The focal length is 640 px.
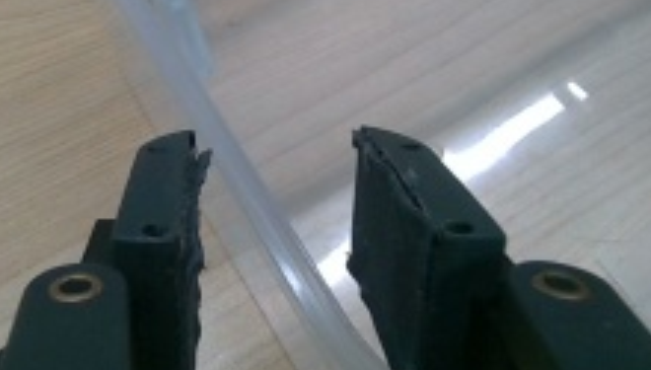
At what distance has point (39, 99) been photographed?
0.212 metres

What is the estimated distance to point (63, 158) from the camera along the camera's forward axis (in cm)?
20.4

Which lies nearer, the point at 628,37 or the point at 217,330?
the point at 217,330

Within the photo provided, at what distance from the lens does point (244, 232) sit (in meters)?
0.200

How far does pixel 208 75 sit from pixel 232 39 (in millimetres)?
17

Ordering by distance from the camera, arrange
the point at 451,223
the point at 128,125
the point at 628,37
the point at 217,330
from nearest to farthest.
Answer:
the point at 451,223
the point at 217,330
the point at 128,125
the point at 628,37

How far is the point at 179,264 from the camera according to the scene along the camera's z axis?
7.7cm

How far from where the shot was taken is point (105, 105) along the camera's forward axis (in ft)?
0.700

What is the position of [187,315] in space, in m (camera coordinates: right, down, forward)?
(-0.018, 0.017, 0.082)

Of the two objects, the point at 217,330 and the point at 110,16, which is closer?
the point at 217,330

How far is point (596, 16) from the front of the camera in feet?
0.805

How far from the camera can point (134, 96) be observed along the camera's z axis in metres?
0.215

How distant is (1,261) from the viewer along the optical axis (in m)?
0.188

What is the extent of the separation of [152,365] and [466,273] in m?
0.040

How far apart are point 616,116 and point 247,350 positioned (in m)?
0.143

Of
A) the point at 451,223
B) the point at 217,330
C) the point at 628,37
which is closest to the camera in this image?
the point at 451,223

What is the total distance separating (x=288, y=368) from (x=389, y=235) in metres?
0.102

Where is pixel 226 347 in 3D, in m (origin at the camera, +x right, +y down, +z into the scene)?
(-0.029, 0.047, 0.186)

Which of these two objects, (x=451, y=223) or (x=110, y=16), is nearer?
(x=451, y=223)

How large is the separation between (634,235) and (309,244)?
3.82 inches

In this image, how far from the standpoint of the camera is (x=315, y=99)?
22.1cm

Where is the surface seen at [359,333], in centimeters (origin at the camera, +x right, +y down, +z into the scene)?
(0.9, 4.2, 19.1)

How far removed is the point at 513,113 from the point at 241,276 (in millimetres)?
106
